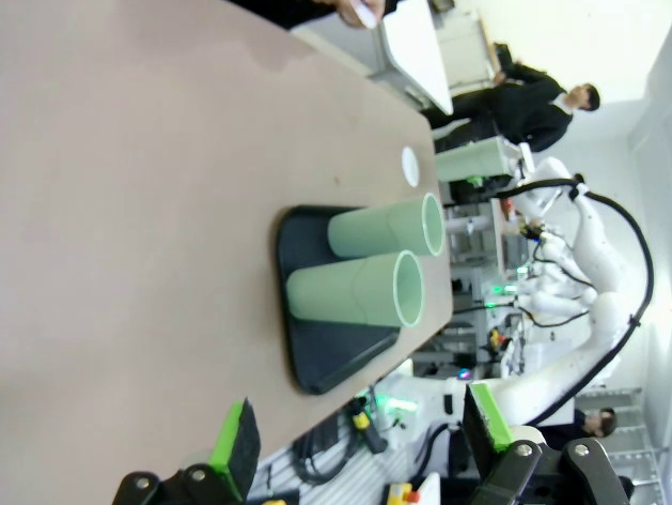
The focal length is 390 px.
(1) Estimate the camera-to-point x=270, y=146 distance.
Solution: Roughly 0.595 m
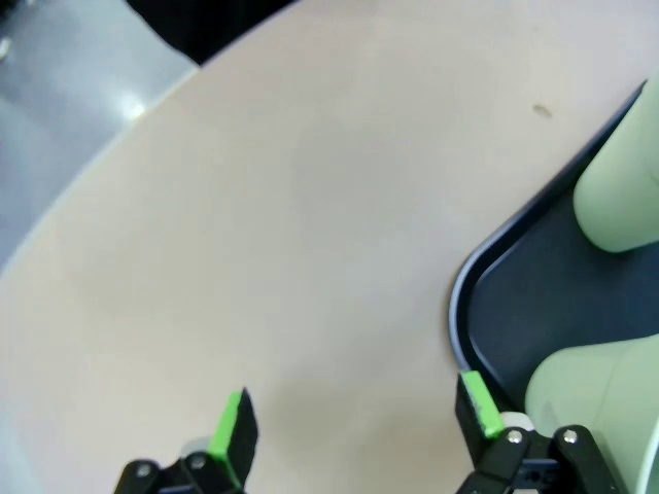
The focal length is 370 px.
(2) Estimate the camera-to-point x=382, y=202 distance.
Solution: Roughly 0.207 m
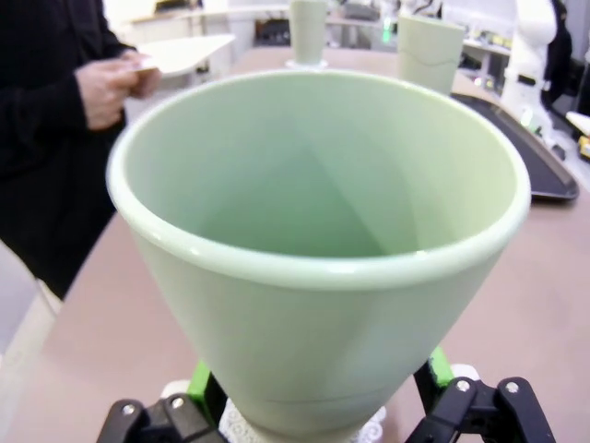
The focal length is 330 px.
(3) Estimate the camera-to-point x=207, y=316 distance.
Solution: Roughly 0.055 m
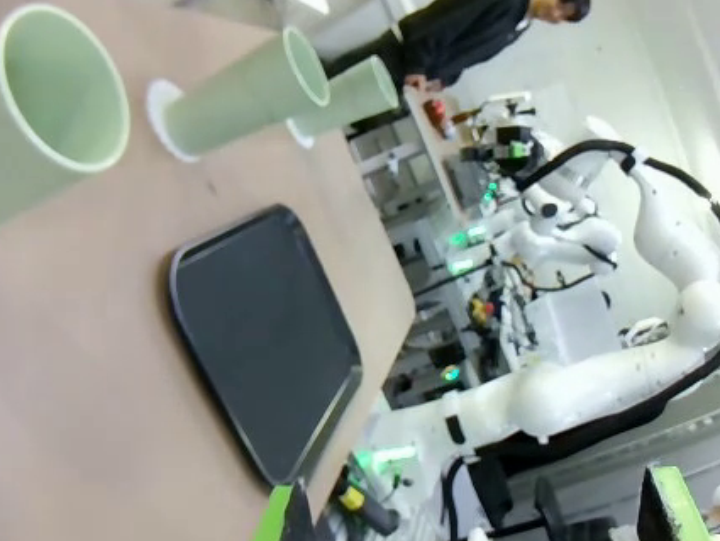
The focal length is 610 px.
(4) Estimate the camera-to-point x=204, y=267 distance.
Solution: Roughly 0.597 m
